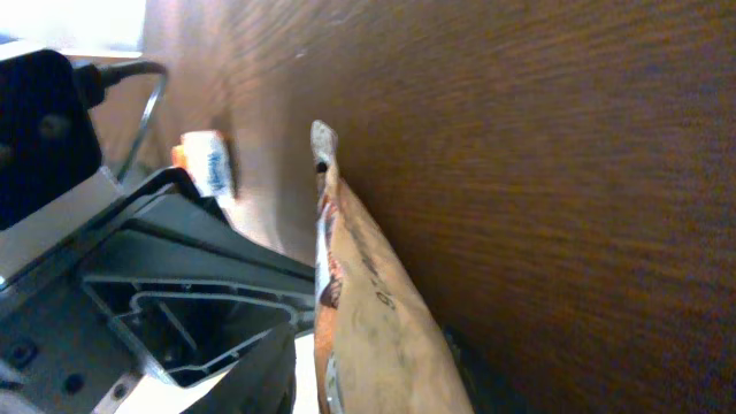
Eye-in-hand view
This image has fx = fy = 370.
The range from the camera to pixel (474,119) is 3.1 inches.
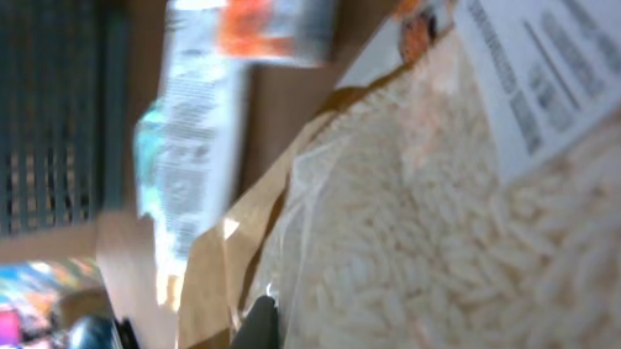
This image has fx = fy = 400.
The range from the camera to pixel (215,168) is 10.0 inches.
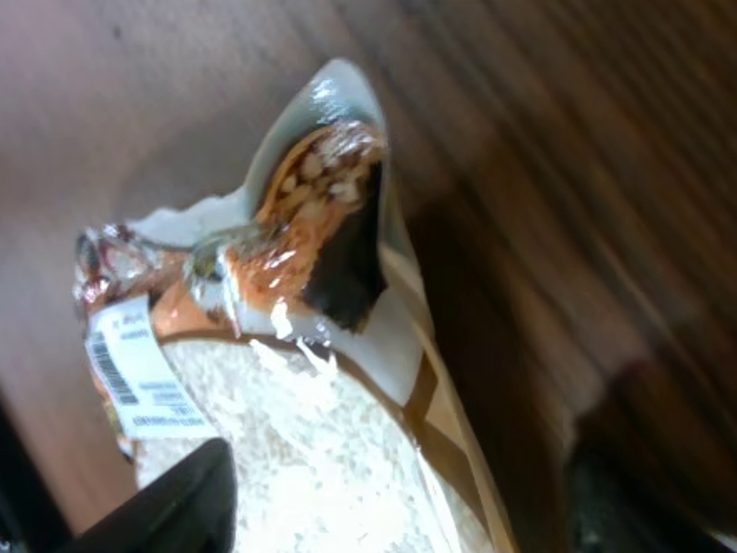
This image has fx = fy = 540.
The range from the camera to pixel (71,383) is 9.5 inches.
